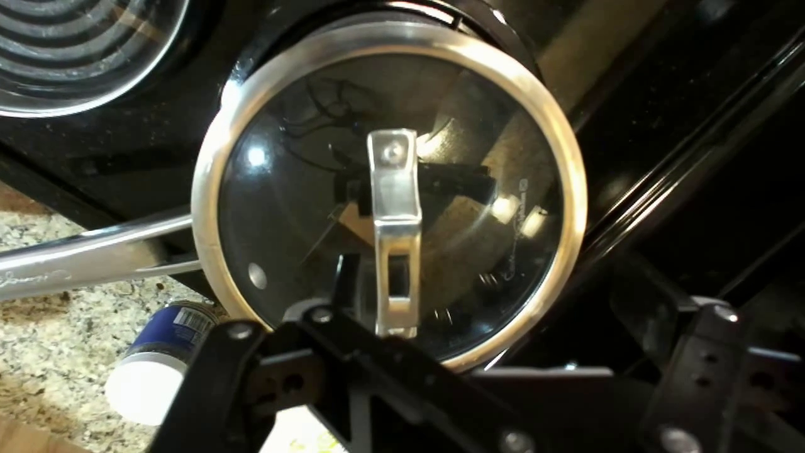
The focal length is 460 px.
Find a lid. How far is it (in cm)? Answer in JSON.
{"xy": [390, 76], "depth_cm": 19.2}
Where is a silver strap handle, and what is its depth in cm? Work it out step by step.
Pixel: (390, 142)
Edges: (374, 234), (421, 232)
Size in pixels = sqrt((421 - 374)^2 + (234 - 232)^2) = 47 px
True size ≈ 1.8 cm
Depth = focal length * true size / size in pixels = 460 * 1.8 / 47 = 17.6 cm
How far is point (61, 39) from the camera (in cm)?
27.1
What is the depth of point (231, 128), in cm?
18.9
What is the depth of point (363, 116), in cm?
20.4
